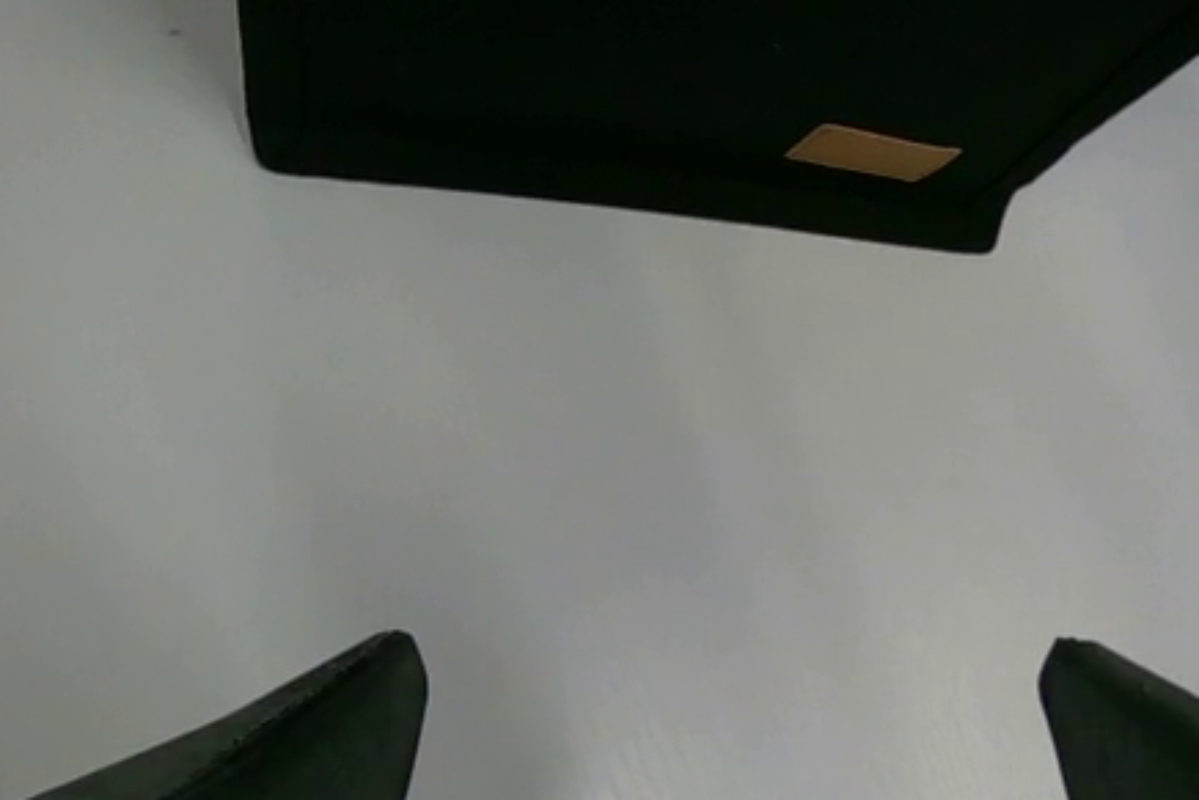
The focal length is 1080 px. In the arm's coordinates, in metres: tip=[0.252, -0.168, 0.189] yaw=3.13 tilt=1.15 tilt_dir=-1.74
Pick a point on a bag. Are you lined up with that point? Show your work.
Bag: pixel (642, 28)
Spot straight below the gripper: (546, 742)
Error right in the image: about 0.001 m
Error up in the image: about 0.177 m
Image right, in the arm's axes = (cos(yaw), sin(yaw)) = (cos(3.13), sin(3.13)) = (-1.000, 0.012)
Image up, in the arm's axes = (-sin(yaw), cos(yaw)) = (-0.012, -1.000)
Move = error right * image right + error up * image up = 0.001 * (-1.000, 0.012) + 0.177 * (-0.012, -1.000) = (-0.003, -0.177) m
New position = tip + move = (0.252, -0.168) + (-0.003, -0.177) = (0.249, -0.345) m
Length of the move = sqrt((-0.003)^2 + (-0.177)^2) = 0.177 m
Lined up (within 0.02 m)? 0.177 >= 0.02, so no
